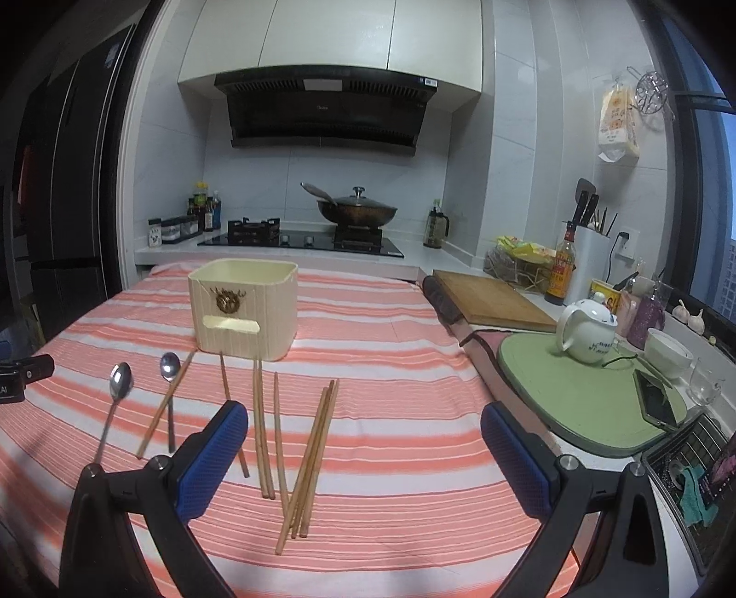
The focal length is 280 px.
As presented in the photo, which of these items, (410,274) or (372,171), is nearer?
(410,274)

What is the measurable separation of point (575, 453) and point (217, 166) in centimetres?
164.4

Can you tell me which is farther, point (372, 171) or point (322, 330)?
point (372, 171)

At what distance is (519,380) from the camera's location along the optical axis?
296 mm

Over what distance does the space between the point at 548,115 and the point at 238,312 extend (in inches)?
44.54

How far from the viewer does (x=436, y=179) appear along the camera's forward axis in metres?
1.263

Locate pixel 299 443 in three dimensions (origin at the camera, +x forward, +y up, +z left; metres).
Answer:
(0.277, -0.135, 0.069)

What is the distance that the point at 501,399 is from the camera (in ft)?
1.085

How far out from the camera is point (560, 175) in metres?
0.665

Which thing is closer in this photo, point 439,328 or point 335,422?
point 335,422

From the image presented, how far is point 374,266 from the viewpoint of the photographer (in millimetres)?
841

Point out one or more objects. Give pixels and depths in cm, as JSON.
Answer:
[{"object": "green mat", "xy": [584, 396], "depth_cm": 26.6}]

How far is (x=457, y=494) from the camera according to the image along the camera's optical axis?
0.228 m

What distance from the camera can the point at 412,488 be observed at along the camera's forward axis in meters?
0.236

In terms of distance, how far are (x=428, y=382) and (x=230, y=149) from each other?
4.693 feet

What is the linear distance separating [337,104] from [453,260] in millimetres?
827

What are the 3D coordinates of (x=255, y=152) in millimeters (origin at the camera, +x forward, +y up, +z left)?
(1161, 823, 539)

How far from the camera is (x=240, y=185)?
122.2 cm
